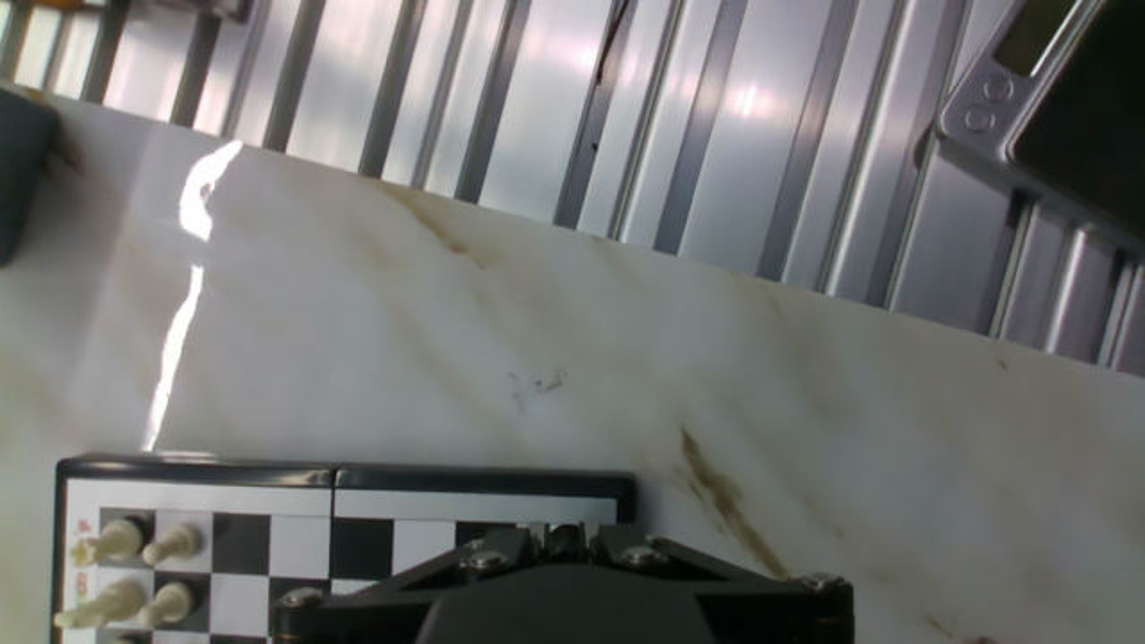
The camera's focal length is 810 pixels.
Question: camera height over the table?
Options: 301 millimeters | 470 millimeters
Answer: 301 millimeters

